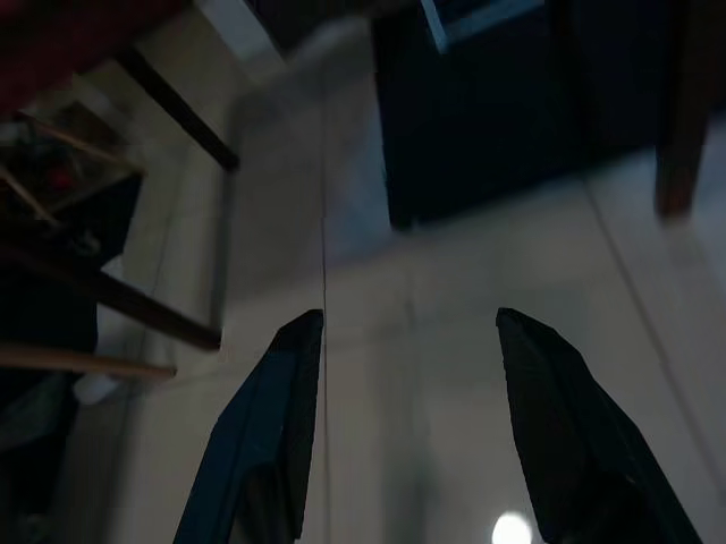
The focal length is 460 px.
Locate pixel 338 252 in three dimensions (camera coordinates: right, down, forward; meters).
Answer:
(-0.056, -0.031, 1.005)

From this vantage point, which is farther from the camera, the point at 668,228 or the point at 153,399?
the point at 153,399

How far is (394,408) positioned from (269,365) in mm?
727

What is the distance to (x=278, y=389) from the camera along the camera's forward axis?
0.076 metres

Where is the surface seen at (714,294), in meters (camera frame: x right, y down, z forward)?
(0.498, 0.040, 0.648)

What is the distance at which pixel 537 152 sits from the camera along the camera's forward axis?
0.895 m

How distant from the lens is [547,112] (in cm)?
92.1

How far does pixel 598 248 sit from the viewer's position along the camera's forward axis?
765 millimetres

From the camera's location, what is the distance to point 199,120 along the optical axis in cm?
124.5

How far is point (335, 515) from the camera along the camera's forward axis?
72.1cm

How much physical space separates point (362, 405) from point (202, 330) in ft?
1.387

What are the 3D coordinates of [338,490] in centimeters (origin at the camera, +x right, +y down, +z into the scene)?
(-4.2, 36.4, 74.0)

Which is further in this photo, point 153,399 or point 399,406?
point 153,399

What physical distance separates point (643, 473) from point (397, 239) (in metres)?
0.884

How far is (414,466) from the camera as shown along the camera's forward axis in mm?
709

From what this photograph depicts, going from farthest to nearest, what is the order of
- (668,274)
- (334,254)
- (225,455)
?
(334,254)
(668,274)
(225,455)

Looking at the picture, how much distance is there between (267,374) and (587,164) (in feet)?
2.964

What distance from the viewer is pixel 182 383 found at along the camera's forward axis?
1.042m

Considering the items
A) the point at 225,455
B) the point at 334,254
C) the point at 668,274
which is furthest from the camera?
the point at 334,254

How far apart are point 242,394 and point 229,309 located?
1051 mm

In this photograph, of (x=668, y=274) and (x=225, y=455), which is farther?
(x=668, y=274)

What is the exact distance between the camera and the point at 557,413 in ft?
0.257

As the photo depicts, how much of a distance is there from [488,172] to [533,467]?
2.921ft
